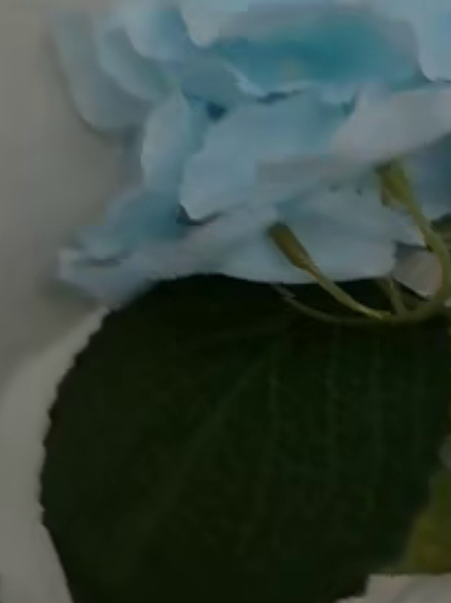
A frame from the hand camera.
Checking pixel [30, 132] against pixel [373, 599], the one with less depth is pixel [30, 132].
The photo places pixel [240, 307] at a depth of 172 mm.
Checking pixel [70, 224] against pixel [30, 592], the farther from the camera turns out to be pixel [30, 592].
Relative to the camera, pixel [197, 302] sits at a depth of 175 mm.
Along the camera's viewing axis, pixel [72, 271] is 183 mm out.
